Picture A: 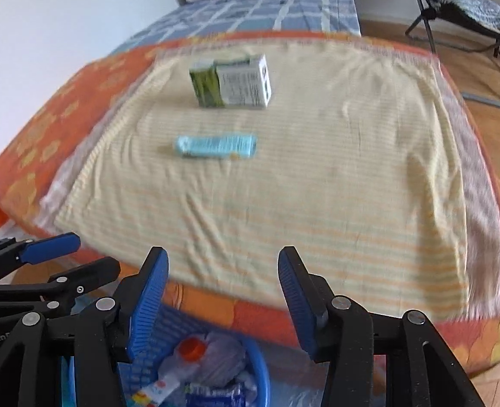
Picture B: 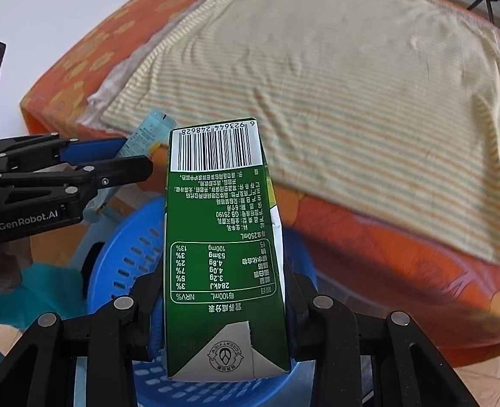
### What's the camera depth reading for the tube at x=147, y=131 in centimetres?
The depth is 18.2 cm.

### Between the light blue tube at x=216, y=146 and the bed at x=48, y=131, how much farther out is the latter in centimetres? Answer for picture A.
That's about 20.2 cm.

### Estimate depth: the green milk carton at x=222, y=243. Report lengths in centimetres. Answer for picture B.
The camera is 9.3 cm from the green milk carton at x=222, y=243.

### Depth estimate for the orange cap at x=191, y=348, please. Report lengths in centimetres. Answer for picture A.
Around 42.6 cm.

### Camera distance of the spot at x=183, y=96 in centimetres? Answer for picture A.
Roughly 41.8 cm.

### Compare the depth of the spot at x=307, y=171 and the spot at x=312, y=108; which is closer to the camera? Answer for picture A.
The spot at x=307, y=171 is the nearer one.

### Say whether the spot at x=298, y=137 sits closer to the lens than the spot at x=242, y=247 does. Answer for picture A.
No.

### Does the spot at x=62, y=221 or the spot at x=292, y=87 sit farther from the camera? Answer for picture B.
The spot at x=292, y=87, I'd say.

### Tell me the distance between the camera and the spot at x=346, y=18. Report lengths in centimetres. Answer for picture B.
Approximately 30.3 cm.

